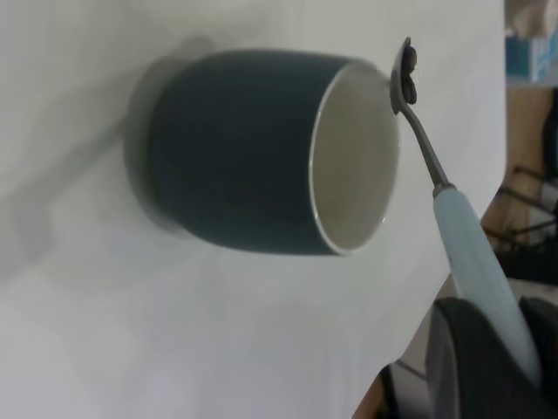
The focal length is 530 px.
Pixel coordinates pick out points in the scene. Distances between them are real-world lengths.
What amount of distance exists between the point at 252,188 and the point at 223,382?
0.515 feet

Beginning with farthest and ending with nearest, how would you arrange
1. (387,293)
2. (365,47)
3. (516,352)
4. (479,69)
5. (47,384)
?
(479,69), (387,293), (365,47), (47,384), (516,352)

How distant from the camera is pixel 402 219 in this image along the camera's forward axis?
1.708 feet

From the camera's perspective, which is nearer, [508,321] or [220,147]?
[508,321]

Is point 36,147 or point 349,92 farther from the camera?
point 349,92

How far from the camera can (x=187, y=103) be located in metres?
0.23

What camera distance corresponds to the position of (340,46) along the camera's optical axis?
38.5 cm

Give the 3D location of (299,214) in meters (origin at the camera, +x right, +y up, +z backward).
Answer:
(0.006, 0.001, -0.204)

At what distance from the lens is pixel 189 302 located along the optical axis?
11.30 inches

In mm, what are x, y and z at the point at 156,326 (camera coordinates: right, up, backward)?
(-64, -55, -269)

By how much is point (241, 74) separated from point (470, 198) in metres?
0.55

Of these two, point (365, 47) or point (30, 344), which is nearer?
point (30, 344)

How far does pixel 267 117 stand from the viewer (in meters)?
0.20

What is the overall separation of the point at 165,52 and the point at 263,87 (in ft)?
0.23

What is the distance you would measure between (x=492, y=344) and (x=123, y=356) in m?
0.20

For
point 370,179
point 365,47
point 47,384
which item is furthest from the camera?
point 365,47

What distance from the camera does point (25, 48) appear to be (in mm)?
199

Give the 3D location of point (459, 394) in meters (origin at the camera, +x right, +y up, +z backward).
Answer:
(0.028, -0.029, -0.087)

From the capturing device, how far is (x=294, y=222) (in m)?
0.21

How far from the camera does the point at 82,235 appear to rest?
228 millimetres

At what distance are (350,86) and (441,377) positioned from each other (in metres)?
0.16

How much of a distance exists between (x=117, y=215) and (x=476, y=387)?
0.19 m

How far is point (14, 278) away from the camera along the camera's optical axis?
0.676 feet
